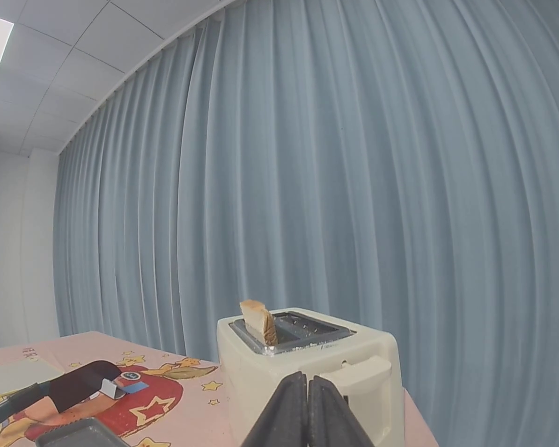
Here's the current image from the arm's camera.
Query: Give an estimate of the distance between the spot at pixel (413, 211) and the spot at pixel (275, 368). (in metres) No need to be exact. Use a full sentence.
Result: Measured in 3D, the distance from the spot at pixel (413, 211) to the spot at pixel (275, 368) is 0.90 metres.
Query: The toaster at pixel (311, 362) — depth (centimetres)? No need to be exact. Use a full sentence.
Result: The toaster at pixel (311, 362) appears at a camera distance of 14 centimetres.
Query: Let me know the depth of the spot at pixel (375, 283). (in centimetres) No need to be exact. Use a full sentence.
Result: The spot at pixel (375, 283) has a depth from the camera of 86 centimetres.
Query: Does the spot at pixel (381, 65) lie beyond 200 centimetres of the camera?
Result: No
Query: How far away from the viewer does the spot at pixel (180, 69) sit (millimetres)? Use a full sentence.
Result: In this image, the depth of the spot at pixel (180, 69) is roughly 1695 millimetres.
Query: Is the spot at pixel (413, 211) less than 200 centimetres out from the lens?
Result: Yes
